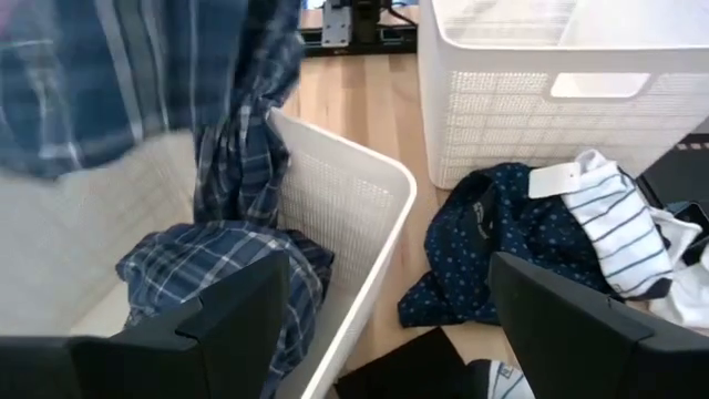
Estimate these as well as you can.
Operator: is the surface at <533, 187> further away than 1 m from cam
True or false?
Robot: False.
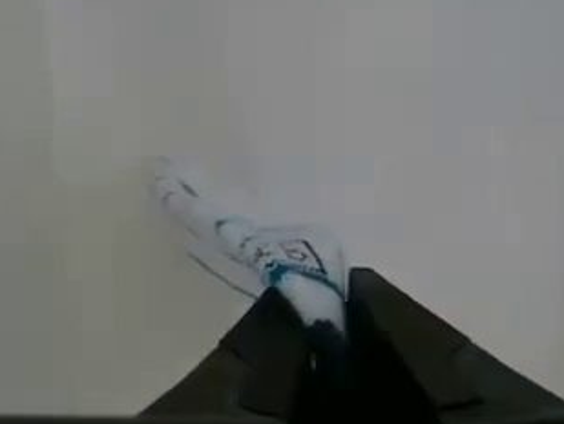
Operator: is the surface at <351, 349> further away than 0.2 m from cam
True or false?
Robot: False.
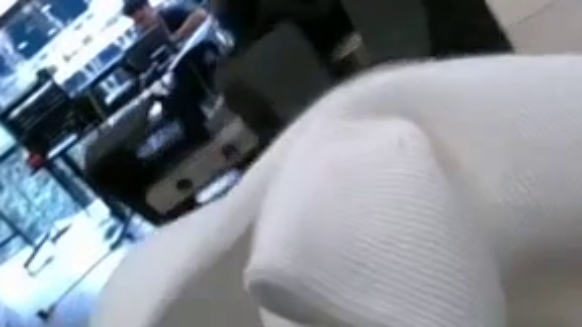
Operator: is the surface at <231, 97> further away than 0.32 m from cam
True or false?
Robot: False.
